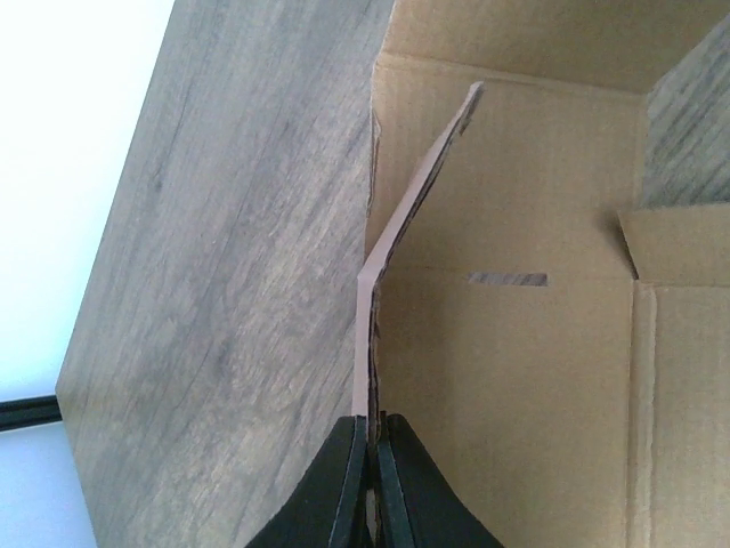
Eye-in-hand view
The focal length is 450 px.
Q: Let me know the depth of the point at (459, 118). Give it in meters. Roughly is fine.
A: It's about 0.14 meters away.
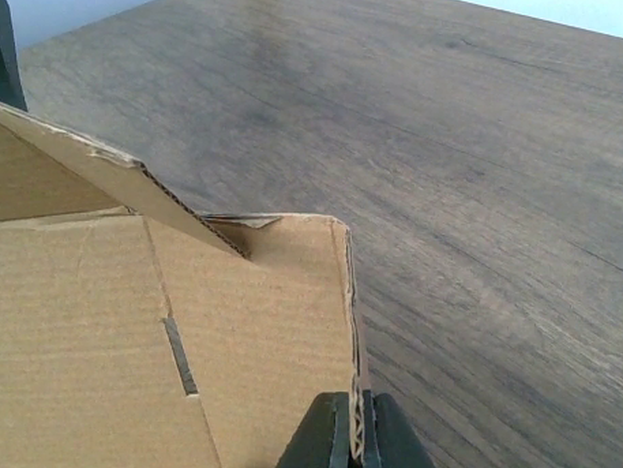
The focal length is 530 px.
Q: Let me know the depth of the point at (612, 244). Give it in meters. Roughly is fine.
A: It's about 0.27 meters away.
